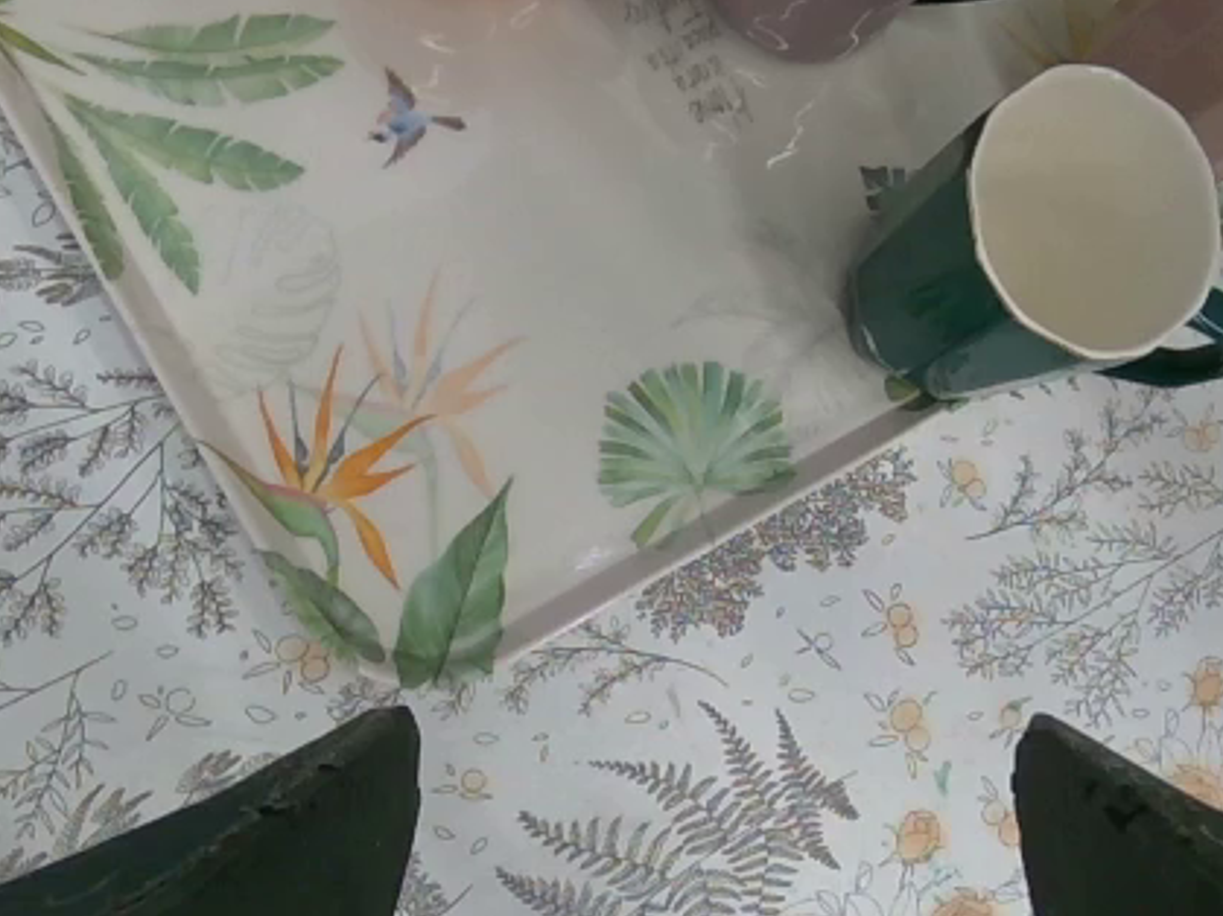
Q1. Someone wants to drag the teal mug to the leaf-print tray @ x=474, y=269. Do they drag it right or left in the picture?
A) right
B) left
A1. B)

Q2. Is the 4.5 cm opening of the gripper wide enough for the teal mug?
A) No
B) Yes
A2. A)

